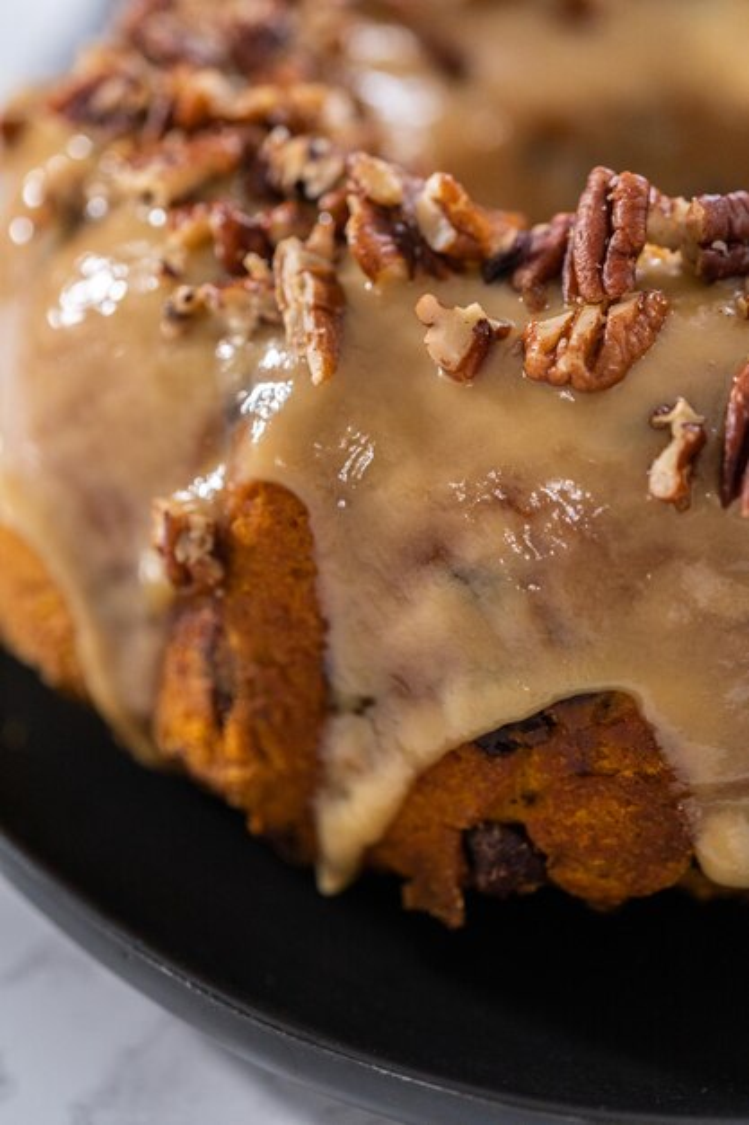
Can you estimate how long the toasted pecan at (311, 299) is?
1.8 cm.
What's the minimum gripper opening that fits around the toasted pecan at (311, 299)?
0.8 cm.
